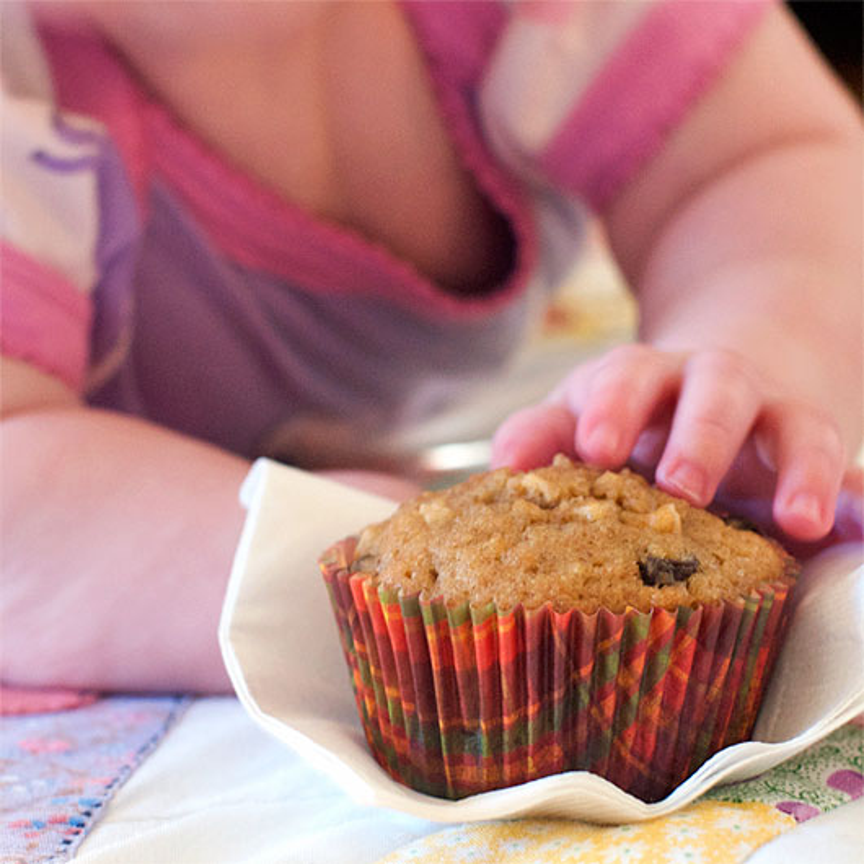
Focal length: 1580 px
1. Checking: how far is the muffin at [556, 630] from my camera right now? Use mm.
223 mm
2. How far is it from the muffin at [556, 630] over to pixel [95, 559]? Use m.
0.115 m
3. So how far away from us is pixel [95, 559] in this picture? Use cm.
30.4 cm
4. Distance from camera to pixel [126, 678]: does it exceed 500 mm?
No
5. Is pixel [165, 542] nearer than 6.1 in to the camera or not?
No
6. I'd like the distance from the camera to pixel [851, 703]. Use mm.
228 mm
